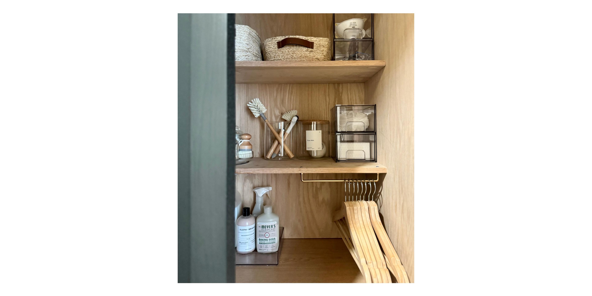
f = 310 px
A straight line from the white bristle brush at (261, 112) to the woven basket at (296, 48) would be 32.2 cm long.
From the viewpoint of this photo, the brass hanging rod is 114.3 cm away.
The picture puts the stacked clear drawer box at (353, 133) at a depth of 118.2 cm.
